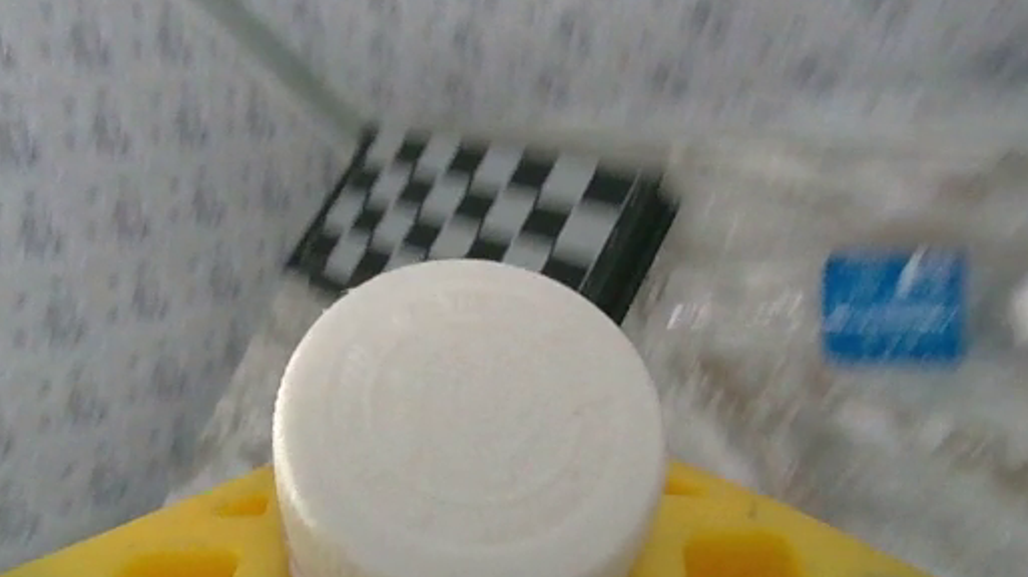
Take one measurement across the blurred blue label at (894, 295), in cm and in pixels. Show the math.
Actual size ≈ 6.1 cm
Opposite edges: (894, 253), (894, 363)
Size in pixels = 363 − 253 = 110 px
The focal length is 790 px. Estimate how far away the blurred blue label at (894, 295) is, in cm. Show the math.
Depth = focal length × actual size / size in pixels = 790 × 6.1 / 110 = 43.8 cm
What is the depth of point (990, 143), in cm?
50.3
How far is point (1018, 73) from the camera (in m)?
0.49
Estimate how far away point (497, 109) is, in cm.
79.9
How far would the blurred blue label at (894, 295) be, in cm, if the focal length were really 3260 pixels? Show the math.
Depth = focal length × actual size / size in pixels = 3260 × 6.1 / 110 = 180.8 cm
